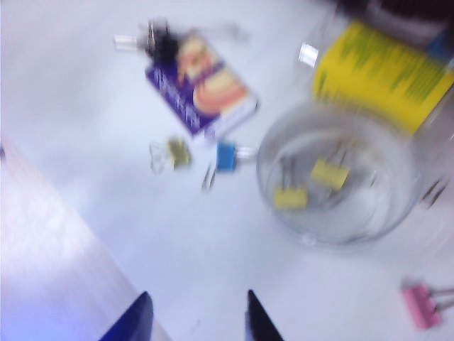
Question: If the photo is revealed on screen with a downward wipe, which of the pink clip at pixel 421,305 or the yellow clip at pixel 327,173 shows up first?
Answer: the yellow clip

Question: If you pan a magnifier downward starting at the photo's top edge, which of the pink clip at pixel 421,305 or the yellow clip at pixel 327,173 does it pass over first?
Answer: the yellow clip

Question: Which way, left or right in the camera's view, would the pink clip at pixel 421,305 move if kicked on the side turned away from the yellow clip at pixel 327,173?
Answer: left

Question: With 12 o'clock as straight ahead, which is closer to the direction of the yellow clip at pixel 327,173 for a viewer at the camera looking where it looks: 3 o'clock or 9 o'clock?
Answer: 3 o'clock

